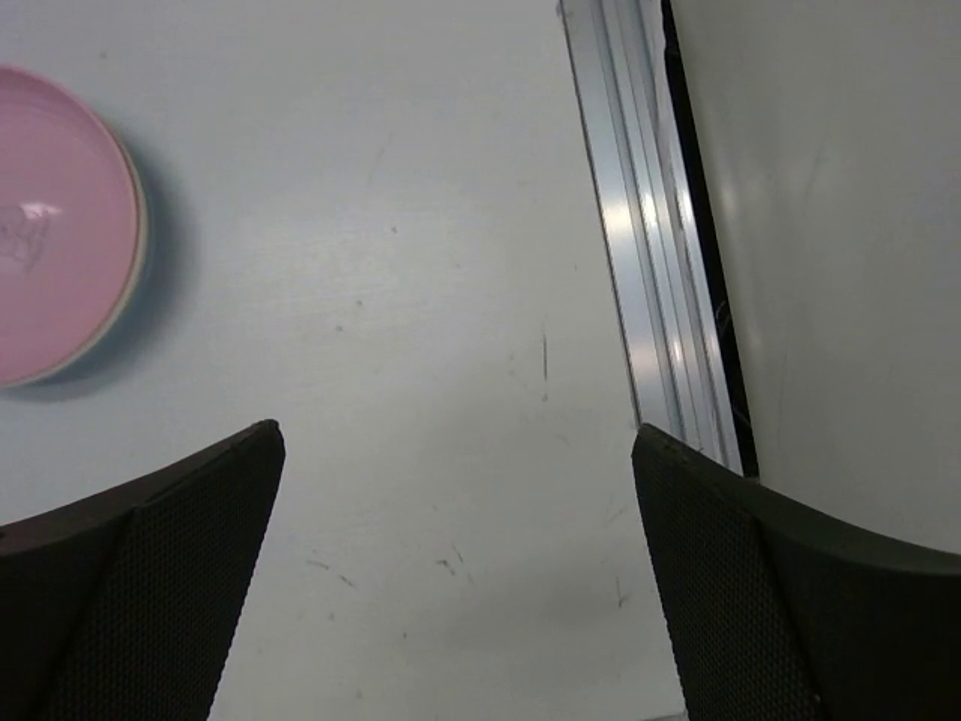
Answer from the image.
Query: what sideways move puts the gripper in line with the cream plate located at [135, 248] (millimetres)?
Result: 213 millimetres left, approximately.
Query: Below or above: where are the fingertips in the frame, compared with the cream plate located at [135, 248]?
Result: In the frame, the fingertips are below the cream plate located at [135, 248].
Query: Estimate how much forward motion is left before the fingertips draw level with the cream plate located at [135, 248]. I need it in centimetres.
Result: 21 centimetres forward.
